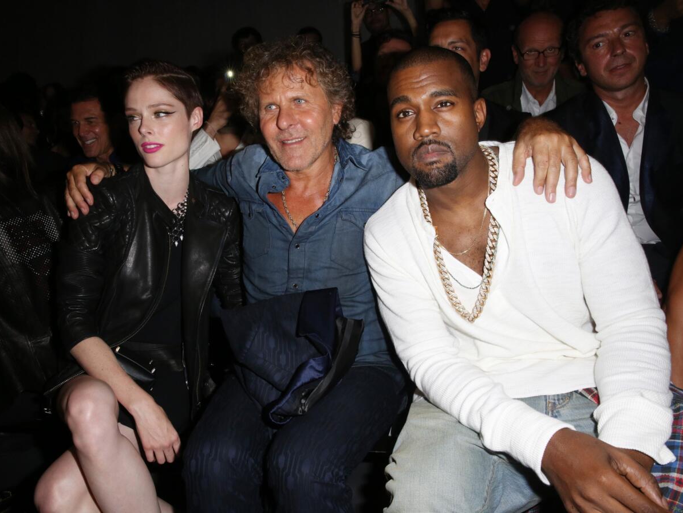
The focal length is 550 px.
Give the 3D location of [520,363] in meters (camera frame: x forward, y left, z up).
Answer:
(1.65, -0.54, -0.32)

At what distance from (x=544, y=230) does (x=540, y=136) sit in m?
0.32

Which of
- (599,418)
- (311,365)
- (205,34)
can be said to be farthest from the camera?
(205,34)

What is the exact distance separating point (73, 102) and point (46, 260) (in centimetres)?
135

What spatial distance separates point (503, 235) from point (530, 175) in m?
0.21

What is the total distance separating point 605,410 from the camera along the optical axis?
4.54 feet

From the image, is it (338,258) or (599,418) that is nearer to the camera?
(599,418)

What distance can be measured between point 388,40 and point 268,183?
1.79 m

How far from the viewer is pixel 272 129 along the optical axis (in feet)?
6.54

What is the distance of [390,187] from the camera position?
203cm

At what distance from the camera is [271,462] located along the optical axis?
5.29ft

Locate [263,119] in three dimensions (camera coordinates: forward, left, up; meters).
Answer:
(2.03, 0.29, 0.51)

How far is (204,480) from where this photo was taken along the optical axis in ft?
5.32

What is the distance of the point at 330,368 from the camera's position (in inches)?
66.8

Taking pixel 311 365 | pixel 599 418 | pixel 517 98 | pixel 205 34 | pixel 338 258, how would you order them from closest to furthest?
pixel 599 418 < pixel 311 365 < pixel 338 258 < pixel 517 98 < pixel 205 34

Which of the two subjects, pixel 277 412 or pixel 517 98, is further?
pixel 517 98

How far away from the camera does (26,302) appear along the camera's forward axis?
7.16 feet

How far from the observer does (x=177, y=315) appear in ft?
6.83

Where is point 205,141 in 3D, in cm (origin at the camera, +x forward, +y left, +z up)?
(299, 75, 63)

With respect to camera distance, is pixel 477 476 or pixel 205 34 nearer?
pixel 477 476

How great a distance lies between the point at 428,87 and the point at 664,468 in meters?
1.24

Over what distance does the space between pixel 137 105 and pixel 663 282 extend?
227 centimetres

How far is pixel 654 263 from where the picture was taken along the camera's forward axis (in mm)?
2395
